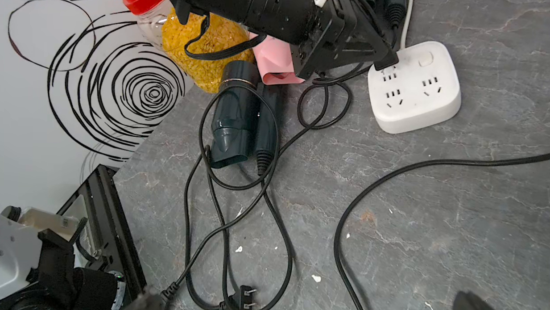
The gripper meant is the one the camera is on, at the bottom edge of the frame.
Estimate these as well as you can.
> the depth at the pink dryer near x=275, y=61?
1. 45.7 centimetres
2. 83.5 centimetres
1
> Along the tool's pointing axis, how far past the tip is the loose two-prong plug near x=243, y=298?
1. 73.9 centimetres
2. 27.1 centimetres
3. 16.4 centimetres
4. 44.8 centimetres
3
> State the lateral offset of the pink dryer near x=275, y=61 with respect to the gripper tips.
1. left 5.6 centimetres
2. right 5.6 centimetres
1
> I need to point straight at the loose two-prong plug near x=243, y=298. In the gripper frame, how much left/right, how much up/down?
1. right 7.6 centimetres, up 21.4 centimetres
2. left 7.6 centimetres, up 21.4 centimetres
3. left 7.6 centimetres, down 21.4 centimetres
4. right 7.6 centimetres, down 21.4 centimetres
3
